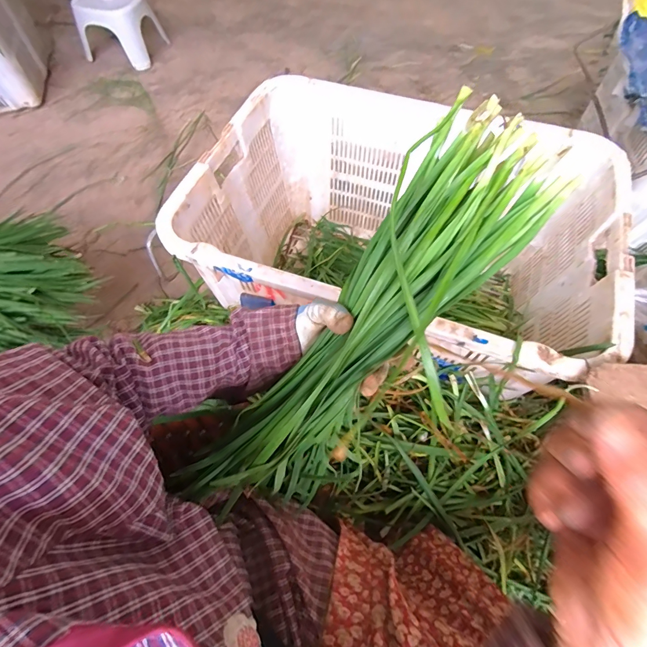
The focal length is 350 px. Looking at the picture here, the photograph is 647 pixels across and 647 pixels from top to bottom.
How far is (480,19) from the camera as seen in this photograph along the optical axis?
1.52 meters

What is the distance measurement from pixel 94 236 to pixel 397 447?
3.263ft

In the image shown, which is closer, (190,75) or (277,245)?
(277,245)

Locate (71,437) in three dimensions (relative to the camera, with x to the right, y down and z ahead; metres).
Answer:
(-0.154, 0.070, 0.218)

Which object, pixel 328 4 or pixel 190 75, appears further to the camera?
pixel 328 4

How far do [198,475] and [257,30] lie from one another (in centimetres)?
186.5

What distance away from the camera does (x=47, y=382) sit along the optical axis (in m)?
0.26

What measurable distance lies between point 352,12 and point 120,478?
2044 millimetres

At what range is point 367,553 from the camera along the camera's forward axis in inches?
15.30

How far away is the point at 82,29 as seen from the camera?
132.8 centimetres

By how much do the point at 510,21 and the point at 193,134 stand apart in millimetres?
1409

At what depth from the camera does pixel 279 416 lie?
33.5cm

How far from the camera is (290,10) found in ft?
5.28

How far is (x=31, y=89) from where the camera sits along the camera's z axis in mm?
1270

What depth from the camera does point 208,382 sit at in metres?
0.36

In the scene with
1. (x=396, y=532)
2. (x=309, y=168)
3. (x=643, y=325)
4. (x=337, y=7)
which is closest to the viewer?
(x=396, y=532)

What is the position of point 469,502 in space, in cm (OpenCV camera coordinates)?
(21.8, 26.6, 52.8)

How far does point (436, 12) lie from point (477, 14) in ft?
0.57

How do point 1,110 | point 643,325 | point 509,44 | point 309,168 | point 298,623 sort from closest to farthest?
point 298,623, point 643,325, point 309,168, point 1,110, point 509,44

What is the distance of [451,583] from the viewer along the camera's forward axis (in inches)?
16.03

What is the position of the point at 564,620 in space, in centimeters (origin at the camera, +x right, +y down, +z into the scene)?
(11.1, 13.7, 16.4)

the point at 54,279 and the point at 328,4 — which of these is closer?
the point at 54,279

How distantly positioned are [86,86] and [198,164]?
3.869 ft
